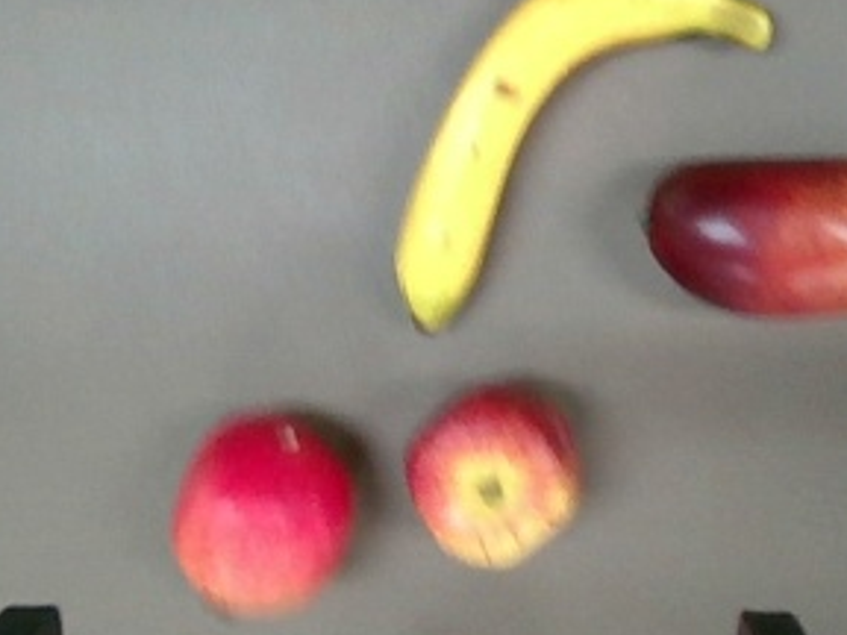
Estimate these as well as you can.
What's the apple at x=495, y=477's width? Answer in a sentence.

It's about 0.067 meters across.

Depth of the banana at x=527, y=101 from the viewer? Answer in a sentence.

The banana at x=527, y=101 sits about 0.456 meters away.

